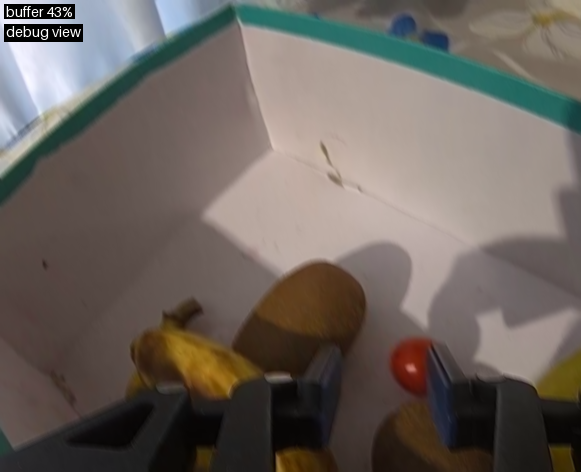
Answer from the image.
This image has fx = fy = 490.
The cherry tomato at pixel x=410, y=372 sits 200 mm from the camera.
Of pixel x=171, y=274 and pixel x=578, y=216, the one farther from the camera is pixel x=171, y=274.
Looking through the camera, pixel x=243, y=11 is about 244 mm away.
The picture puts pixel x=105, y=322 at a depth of 268 mm.
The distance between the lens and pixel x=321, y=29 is 215 mm.
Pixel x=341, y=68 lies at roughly 227 mm from the camera.
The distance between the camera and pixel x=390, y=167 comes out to 256 mm.
